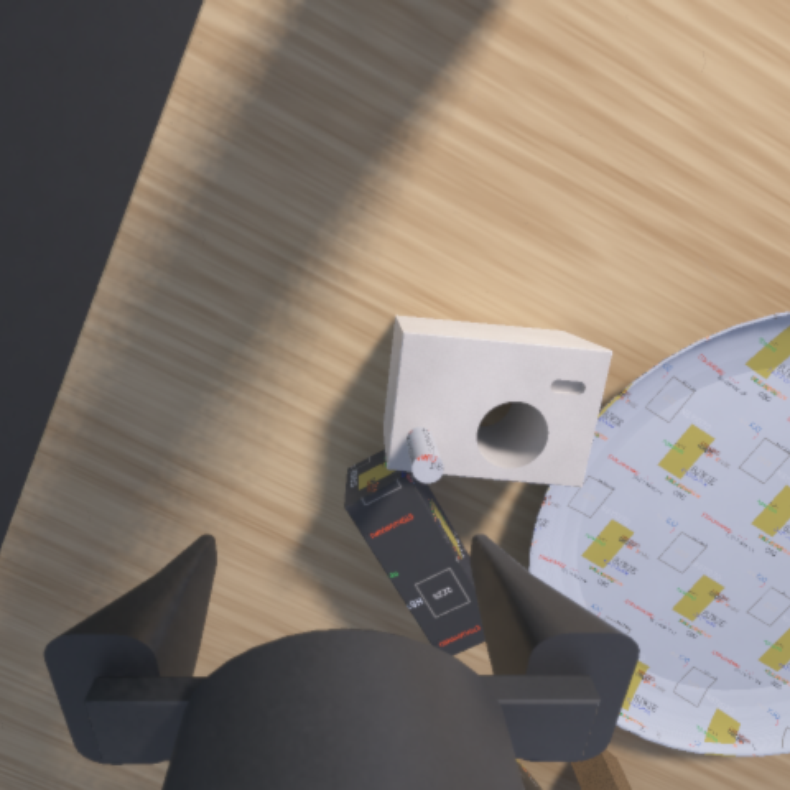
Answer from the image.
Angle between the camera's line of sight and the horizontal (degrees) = 74
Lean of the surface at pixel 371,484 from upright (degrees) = 1
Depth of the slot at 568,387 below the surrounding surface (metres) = 0.004
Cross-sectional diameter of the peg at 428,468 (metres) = 0.012
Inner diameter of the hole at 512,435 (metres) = 0.030
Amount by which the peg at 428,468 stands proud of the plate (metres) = 0.031
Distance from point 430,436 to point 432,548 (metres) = 0.067
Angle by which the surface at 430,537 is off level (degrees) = 1
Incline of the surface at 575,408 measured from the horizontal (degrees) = 0
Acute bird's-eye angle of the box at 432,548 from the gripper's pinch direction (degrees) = 60
